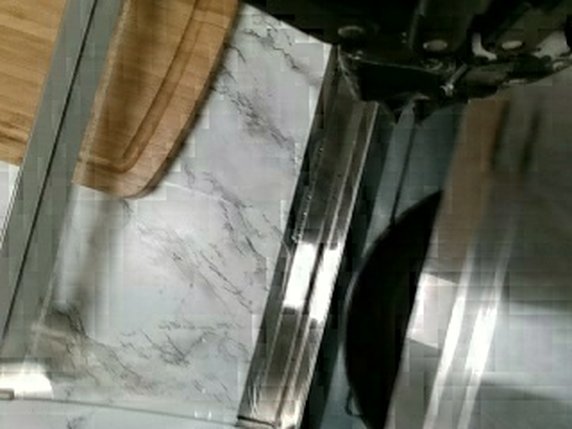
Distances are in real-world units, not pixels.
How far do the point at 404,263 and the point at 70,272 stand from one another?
22.9 cm

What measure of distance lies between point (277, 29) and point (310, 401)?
247 mm

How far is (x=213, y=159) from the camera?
0.382 m

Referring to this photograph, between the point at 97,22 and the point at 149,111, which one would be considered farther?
the point at 149,111

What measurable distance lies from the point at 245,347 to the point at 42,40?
0.241 m

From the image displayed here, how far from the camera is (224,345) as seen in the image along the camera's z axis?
14.91 inches

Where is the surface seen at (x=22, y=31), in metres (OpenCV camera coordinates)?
(-0.169, -0.118, 0.362)

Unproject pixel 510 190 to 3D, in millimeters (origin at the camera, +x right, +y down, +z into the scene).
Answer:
(75, -8, 181)

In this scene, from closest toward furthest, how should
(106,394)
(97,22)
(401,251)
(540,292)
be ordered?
(540,292) → (401,251) → (97,22) → (106,394)

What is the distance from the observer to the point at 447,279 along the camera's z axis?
0.612 ft

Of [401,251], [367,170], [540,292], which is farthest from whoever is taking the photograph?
[367,170]

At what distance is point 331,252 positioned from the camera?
1.107 ft

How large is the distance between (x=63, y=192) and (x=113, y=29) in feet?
0.310

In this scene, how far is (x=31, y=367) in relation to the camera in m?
0.318

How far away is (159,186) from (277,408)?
0.541ft

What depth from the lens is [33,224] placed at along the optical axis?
0.302 metres

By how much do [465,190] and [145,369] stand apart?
0.889 feet

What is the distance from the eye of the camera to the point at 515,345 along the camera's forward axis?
0.179m

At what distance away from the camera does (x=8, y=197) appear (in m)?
0.378

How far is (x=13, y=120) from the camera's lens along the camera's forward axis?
0.361 metres

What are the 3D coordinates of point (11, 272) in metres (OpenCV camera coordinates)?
(-0.145, 0.031, 0.299)

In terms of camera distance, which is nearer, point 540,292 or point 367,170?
point 540,292
